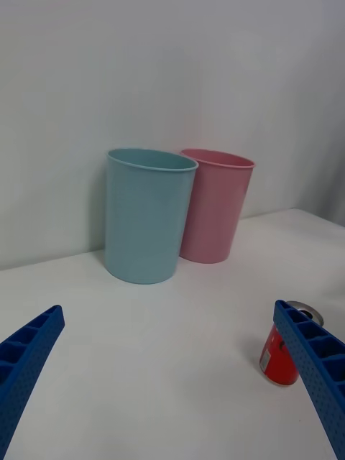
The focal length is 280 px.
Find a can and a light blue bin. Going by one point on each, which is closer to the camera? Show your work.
Can: at (274, 360), depth: about 35.3 cm
Light blue bin: at (147, 205), depth: about 45.2 cm
Comparison: 35.3 < 45.2
Closer to the camera: can
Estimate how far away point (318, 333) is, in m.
0.120
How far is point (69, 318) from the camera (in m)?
0.413
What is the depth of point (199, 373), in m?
0.361
